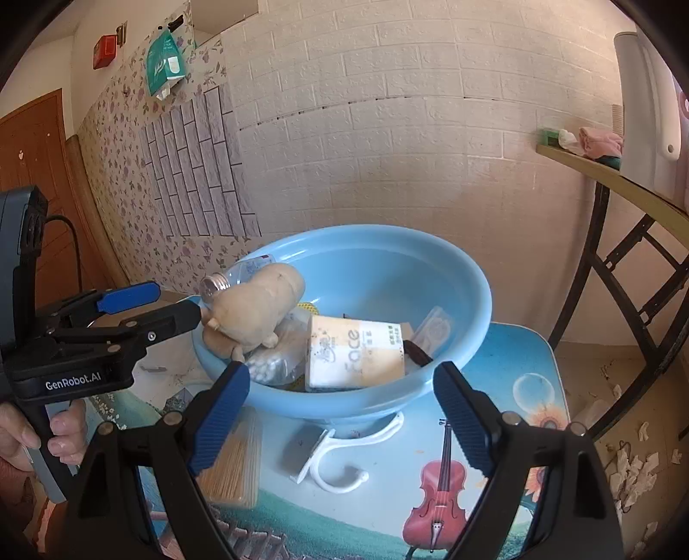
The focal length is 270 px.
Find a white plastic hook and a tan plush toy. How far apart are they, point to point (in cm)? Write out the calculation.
White plastic hook: pixel (326, 442), depth ~ 17.9 cm
Tan plush toy: pixel (245, 313), depth ~ 14.8 cm
Offset in the image plane ~ 11.2 cm
Depth offset = 17.9 - 14.8 = 3.1 cm
Distance = sqrt(offset in the image plane**2 + depth offset**2) = sqrt(11.2**2 + 3.1**2) = 11.6 cm
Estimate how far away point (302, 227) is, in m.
0.846
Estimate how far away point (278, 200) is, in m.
0.815
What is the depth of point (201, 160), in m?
0.811
